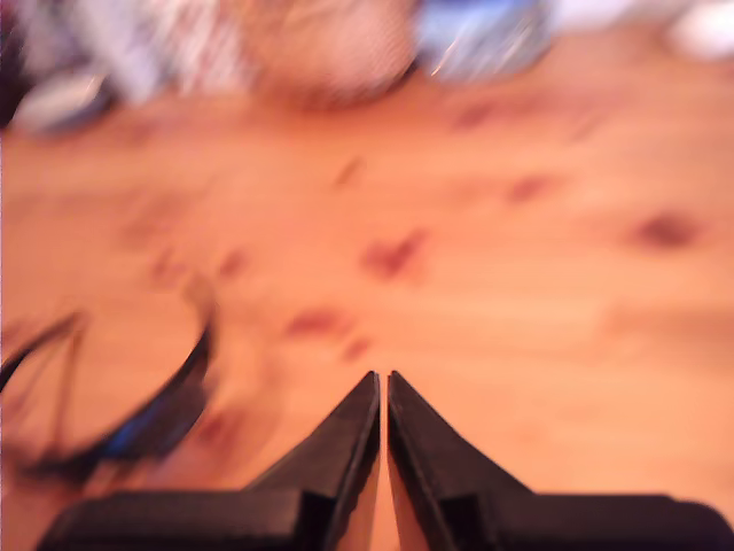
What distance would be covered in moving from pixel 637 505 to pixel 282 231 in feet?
1.333

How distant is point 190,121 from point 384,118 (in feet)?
0.835

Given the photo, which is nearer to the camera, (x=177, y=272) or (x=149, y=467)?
(x=149, y=467)

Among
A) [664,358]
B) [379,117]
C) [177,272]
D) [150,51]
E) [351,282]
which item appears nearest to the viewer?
[664,358]

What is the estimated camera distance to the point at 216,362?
0.350 metres

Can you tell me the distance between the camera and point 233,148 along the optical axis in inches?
22.36

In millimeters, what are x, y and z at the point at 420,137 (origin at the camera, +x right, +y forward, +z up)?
(45, 508, 138)

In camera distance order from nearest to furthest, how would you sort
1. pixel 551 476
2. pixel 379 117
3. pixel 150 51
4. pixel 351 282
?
1. pixel 551 476
2. pixel 351 282
3. pixel 379 117
4. pixel 150 51

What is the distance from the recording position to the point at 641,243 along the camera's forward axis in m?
0.351

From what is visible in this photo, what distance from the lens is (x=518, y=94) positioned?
0.531 metres

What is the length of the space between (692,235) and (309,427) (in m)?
0.278

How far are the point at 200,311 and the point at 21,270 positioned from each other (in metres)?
0.215

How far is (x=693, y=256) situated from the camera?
0.334m

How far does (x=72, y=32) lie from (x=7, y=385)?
22.33 inches

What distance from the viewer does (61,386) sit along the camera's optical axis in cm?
36.3

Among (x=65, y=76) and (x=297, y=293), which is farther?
(x=65, y=76)

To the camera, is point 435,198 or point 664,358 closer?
point 664,358

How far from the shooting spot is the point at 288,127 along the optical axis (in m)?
0.576

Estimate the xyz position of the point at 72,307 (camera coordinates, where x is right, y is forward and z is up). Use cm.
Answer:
(-24.5, 42.4, -2.3)

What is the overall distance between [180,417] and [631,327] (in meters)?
0.268

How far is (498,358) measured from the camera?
1.009ft

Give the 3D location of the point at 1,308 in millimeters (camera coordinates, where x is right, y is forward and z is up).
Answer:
(-317, 442, -25)

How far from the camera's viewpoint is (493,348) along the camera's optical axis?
12.35 inches
